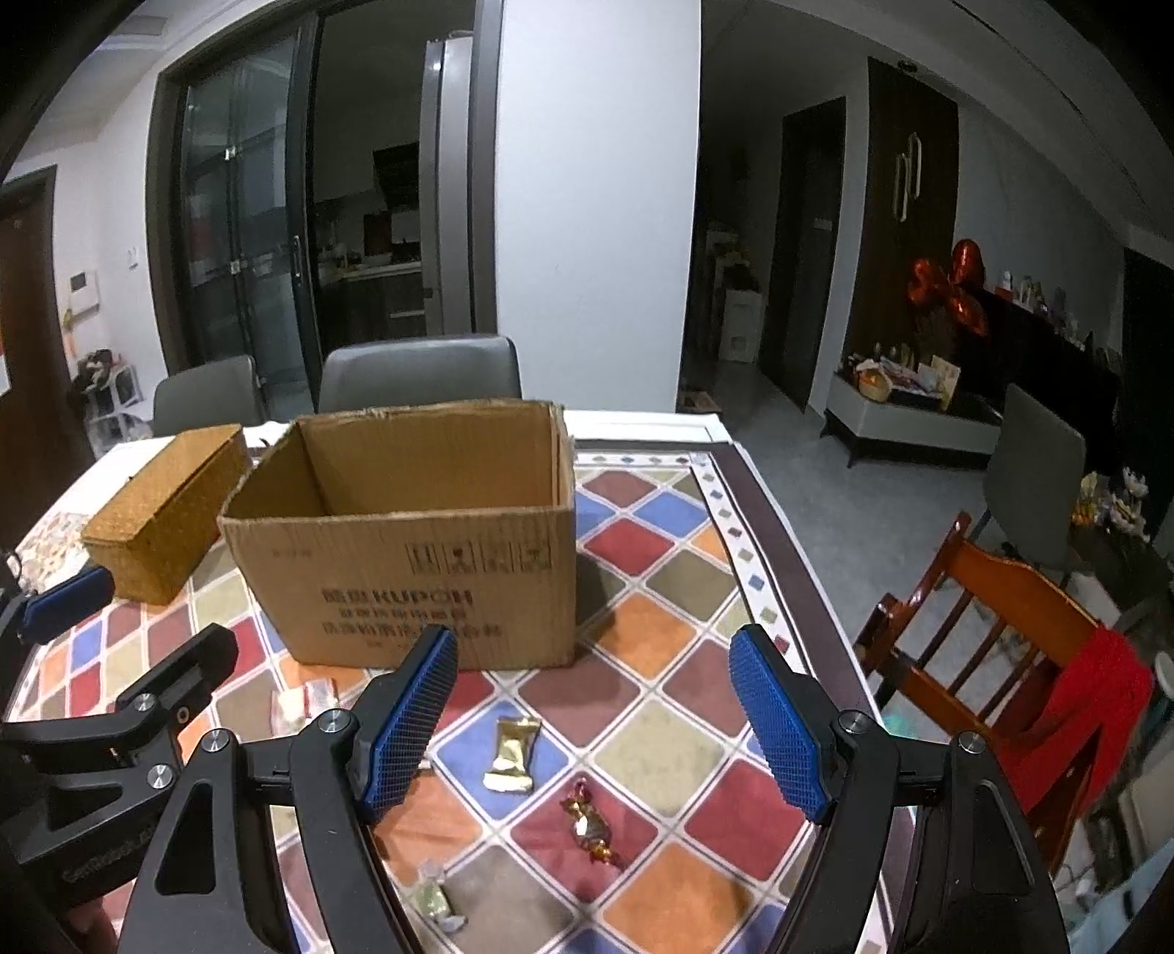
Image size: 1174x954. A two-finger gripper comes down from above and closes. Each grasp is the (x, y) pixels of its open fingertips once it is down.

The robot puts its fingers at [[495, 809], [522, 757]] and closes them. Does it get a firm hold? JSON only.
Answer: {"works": false, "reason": "finger_hits_object"}

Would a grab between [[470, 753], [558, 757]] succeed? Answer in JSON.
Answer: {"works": true}

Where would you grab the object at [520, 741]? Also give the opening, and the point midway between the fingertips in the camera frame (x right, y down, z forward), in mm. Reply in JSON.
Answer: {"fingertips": [[478, 751], [549, 758]], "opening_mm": 47, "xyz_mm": [-52, 162, 260]}

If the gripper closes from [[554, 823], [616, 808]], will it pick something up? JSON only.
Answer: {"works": true}

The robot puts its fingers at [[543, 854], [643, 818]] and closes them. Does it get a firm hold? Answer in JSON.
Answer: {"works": true}

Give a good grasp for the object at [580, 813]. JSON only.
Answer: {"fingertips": [[555, 837], [618, 811]]}

